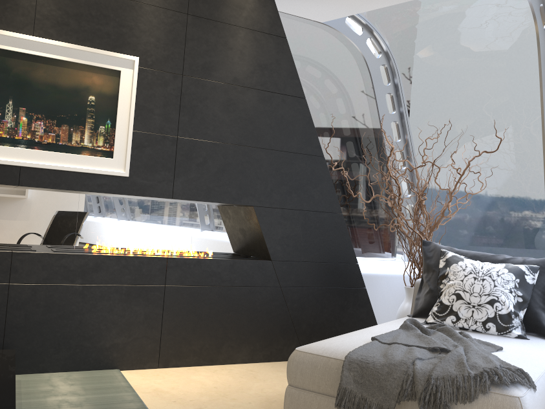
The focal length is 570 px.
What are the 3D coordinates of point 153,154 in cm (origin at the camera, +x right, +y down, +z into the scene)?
(-81, -34, 393)

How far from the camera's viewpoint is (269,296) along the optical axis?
4.34m

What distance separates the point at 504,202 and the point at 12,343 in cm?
435

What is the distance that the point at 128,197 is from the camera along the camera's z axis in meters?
4.23

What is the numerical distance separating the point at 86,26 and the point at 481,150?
147 inches

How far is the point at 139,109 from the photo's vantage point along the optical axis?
3890 millimetres

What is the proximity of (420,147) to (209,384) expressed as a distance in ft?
11.4

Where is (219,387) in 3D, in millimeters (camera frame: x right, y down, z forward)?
(-329, 1142, 3610)

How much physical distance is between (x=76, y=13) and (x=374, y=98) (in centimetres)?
319

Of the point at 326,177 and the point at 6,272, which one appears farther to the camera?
the point at 326,177

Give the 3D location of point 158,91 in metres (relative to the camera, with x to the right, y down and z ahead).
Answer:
(-0.78, -0.77, 3.94)

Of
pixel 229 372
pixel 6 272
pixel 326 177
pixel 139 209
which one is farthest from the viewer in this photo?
pixel 326 177

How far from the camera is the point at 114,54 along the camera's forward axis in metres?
3.79

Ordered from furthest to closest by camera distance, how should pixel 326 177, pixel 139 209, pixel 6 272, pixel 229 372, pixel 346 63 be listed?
pixel 346 63 > pixel 326 177 > pixel 139 209 > pixel 229 372 > pixel 6 272

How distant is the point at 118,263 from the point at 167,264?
1.08 ft

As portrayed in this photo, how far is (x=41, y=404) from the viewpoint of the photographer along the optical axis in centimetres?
308

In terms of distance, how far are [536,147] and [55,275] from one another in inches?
164

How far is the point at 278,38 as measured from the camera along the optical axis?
4350mm

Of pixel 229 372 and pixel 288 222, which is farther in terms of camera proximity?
pixel 288 222

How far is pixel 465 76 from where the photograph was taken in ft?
17.9

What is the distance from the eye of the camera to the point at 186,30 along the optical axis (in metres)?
4.03

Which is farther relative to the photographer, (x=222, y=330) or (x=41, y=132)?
(x=222, y=330)

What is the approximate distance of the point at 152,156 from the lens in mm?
3930
